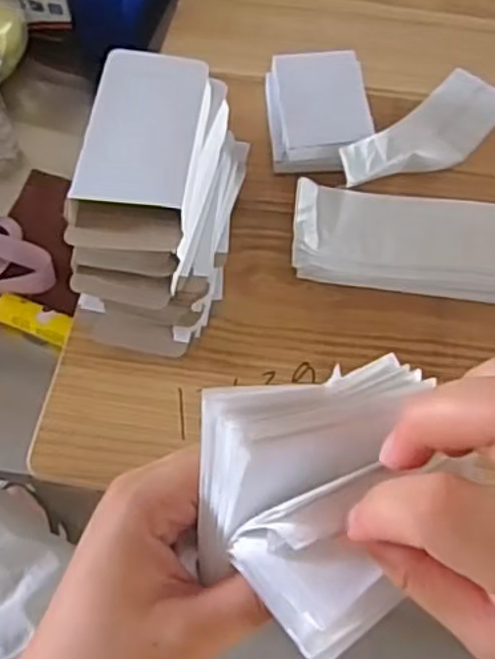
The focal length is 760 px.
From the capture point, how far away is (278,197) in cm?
77.0

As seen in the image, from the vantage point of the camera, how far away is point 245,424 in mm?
237

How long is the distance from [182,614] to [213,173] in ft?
1.574

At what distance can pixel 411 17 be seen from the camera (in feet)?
2.953

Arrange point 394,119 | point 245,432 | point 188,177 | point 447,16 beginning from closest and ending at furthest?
point 245,432, point 188,177, point 394,119, point 447,16

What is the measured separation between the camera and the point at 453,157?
787mm

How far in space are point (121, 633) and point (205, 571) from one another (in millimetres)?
38

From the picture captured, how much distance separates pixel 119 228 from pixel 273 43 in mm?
423

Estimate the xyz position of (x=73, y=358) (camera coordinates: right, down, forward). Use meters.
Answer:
(-0.157, 0.027, 0.694)

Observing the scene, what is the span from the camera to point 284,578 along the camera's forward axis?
0.247m

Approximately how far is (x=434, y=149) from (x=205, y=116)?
27.2 cm

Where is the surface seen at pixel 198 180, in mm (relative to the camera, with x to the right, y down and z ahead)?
(-39, -119, 613)

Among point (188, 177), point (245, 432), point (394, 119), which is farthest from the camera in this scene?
point (394, 119)

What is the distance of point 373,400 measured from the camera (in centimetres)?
24.1

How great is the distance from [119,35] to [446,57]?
38.0cm

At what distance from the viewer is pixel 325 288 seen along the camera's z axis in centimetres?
72.3

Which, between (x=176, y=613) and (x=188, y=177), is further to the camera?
(x=188, y=177)

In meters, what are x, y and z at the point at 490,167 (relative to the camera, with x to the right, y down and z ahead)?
(0.252, -0.168, 0.786)

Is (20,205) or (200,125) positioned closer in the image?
(200,125)

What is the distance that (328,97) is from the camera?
750mm

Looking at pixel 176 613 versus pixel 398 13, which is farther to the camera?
pixel 398 13

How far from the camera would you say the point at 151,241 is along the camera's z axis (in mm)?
578

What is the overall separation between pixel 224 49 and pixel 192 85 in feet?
0.977
